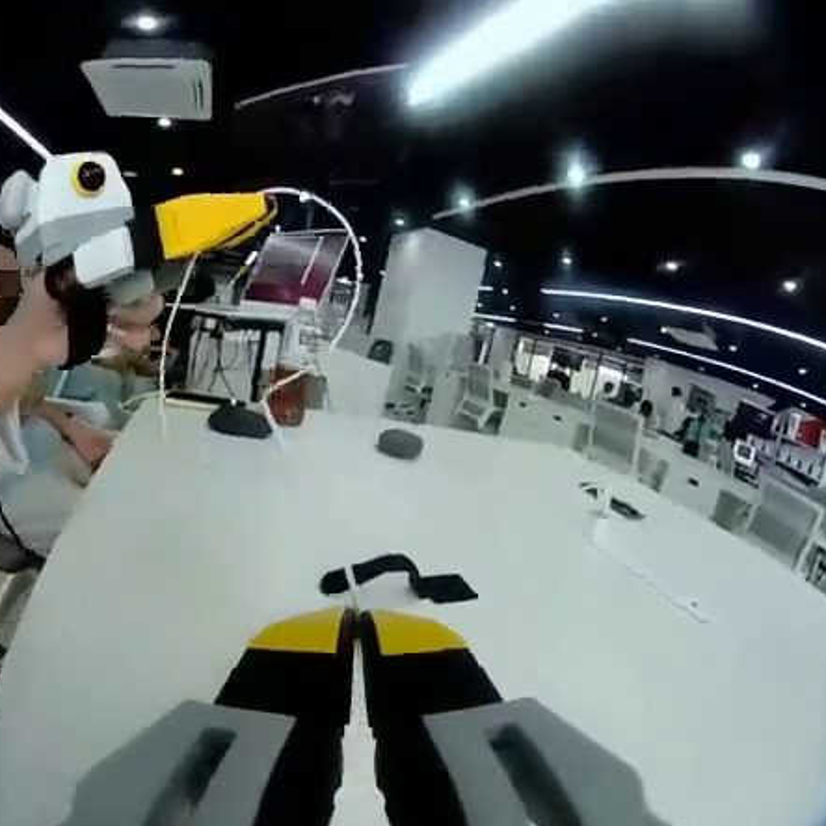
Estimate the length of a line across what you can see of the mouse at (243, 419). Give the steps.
True size ≈ 8.7 cm
Edges: (211, 416), (268, 423)
Apparent size = √((268 − 211)² + (423 − 416)²) = 57 px
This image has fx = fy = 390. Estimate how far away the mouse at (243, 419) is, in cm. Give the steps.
Distance from the camera = focal length × true size / apparent size = 390 × 8.7 / 57 = 59.5 cm
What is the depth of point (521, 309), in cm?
531.9
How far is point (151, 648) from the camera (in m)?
0.17
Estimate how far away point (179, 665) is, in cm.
16.5
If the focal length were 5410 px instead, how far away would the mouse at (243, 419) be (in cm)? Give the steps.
Distance from the camera = focal length × true size / apparent size = 5410 × 8.7 / 57 = 825.7 cm
